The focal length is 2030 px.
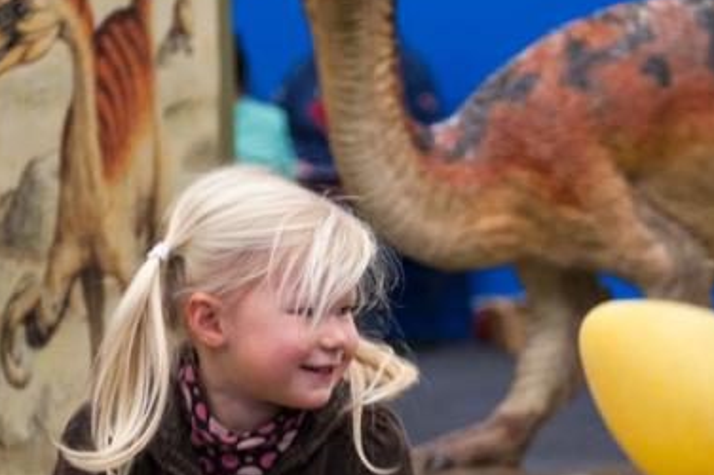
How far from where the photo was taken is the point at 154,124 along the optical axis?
10.1ft

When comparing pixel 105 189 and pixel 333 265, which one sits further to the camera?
pixel 105 189

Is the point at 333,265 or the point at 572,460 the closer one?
the point at 333,265

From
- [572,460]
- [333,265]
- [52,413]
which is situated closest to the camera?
[333,265]

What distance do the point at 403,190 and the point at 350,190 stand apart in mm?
91

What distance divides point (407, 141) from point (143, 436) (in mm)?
1682

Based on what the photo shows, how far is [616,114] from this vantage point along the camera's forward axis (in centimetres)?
346

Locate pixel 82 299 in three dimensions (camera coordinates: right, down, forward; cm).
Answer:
(-39, 9, 293)

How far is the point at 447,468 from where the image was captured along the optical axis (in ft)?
11.9

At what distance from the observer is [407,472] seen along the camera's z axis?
191cm

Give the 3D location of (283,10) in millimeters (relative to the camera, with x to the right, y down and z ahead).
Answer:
(-302, -943, 8517)

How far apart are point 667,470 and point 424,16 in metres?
6.15

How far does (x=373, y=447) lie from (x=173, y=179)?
1307mm

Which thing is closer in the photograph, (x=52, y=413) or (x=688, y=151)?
(x=52, y=413)

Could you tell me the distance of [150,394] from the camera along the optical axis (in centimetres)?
185

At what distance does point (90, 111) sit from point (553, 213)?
3.08ft

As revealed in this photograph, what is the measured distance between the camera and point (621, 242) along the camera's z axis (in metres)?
3.46

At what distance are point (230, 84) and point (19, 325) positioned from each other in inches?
40.8

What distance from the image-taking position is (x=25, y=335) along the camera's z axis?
9.18 feet

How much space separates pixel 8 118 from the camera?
8.95ft

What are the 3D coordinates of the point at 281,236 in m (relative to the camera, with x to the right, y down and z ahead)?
(-0.07, 0.00, 1.83)

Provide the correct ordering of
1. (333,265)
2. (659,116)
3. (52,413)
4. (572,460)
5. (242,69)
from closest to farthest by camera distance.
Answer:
(333,265) → (52,413) → (659,116) → (572,460) → (242,69)

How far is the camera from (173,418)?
1865mm
